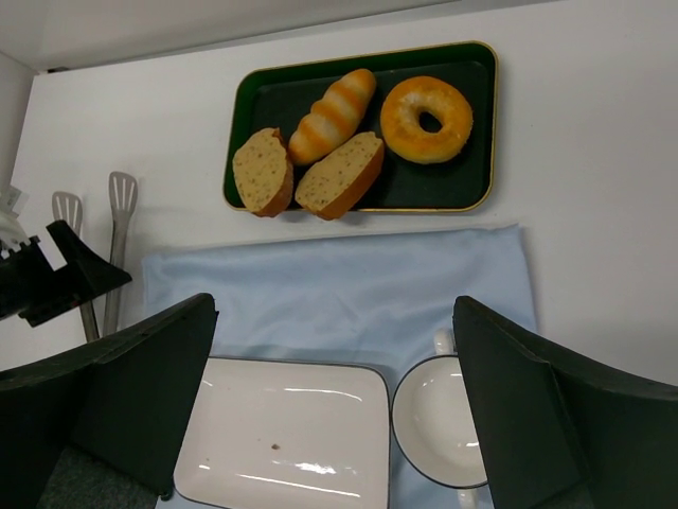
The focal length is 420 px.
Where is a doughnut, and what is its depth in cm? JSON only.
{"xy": [420, 94], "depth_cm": 41.6}
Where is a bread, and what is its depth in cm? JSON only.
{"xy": [337, 180], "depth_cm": 42.2}
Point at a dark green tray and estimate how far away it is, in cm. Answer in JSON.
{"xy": [273, 98], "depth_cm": 52.6}
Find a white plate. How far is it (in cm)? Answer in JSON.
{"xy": [286, 435], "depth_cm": 43.9}
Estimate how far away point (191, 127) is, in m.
0.572
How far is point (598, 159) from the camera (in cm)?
38.6
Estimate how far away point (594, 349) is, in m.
0.363
